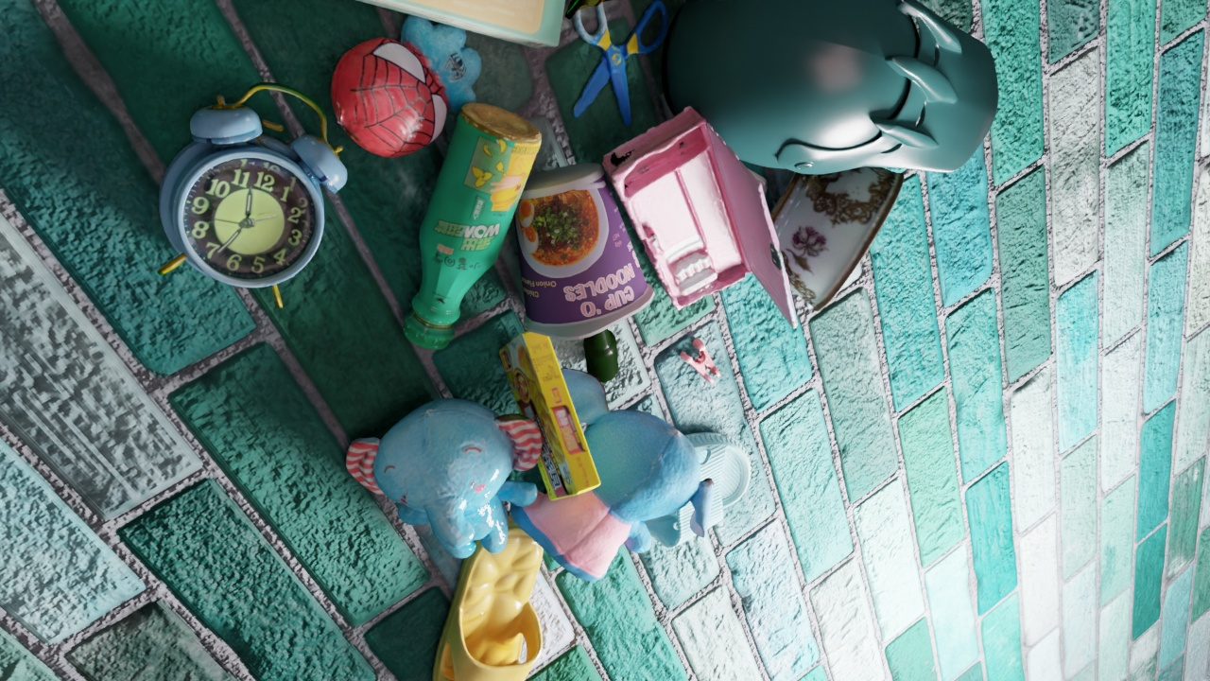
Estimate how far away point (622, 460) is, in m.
0.82
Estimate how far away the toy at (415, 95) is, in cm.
66.8
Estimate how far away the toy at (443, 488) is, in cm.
80.2
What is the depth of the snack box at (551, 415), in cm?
79.6
